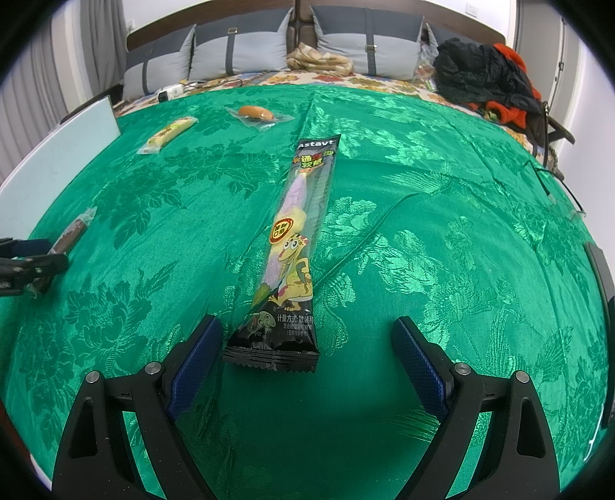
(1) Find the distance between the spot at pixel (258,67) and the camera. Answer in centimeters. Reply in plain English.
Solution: From the viewpoint of this photo, the spot at pixel (258,67) is 90.4 centimeters away.
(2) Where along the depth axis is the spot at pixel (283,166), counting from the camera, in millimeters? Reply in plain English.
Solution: The spot at pixel (283,166) sits 207 millimeters from the camera.
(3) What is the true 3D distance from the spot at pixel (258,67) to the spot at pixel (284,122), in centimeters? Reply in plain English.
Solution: The distance separating the spot at pixel (258,67) and the spot at pixel (284,122) is roughly 101.1 centimeters.
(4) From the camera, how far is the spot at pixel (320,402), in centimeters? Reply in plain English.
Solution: The spot at pixel (320,402) has a depth from the camera of 9.5 centimeters.
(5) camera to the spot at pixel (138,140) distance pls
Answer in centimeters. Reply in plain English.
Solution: The spot at pixel (138,140) sits 30.0 centimeters from the camera.
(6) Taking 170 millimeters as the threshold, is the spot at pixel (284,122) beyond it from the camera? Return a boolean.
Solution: true
